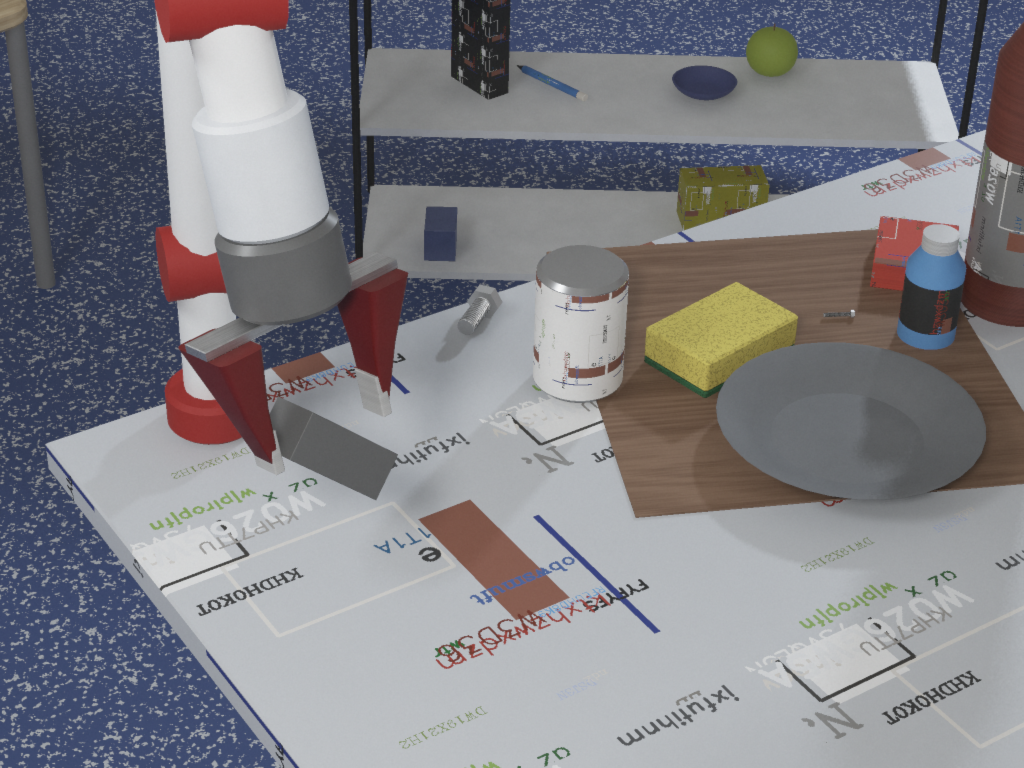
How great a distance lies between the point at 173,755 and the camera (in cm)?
242.8

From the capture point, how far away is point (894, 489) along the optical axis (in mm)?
1635

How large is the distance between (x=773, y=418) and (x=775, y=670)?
292mm

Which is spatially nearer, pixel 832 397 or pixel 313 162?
pixel 313 162

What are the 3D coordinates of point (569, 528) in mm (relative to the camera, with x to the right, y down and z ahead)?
(43, 109, 1613)

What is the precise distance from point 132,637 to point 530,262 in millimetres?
984

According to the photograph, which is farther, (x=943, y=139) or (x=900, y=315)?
(x=943, y=139)

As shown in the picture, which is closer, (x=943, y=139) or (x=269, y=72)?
(x=269, y=72)

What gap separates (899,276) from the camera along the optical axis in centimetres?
188.5

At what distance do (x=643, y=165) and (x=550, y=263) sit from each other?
6.197 feet

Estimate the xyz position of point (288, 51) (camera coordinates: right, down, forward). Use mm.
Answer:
(-406, -603, 3891)

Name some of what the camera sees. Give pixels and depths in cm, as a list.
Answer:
- bottle [932,290]: 178.5 cm
- sponge [717,337]: 176.3 cm

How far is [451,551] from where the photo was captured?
5.210 feet

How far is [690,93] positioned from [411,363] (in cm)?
150.1

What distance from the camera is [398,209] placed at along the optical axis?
3.412 metres

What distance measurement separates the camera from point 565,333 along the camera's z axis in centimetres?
170.3

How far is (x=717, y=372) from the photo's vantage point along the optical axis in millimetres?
1746

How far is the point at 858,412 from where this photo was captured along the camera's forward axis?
1734 millimetres
